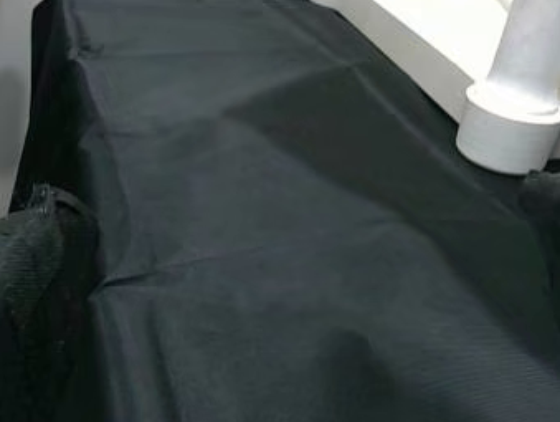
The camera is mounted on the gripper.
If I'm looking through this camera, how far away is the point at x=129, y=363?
I'd say 21.5 cm.

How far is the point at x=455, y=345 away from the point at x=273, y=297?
6.4 cm or so.

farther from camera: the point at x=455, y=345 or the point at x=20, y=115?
The point at x=20, y=115.

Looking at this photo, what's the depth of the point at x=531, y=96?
About 36.0 cm.

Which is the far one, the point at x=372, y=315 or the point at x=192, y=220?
Farther: the point at x=192, y=220

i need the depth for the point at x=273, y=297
The depth is 24.6 cm.

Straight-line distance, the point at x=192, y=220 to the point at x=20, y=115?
Close to 44.0 cm.

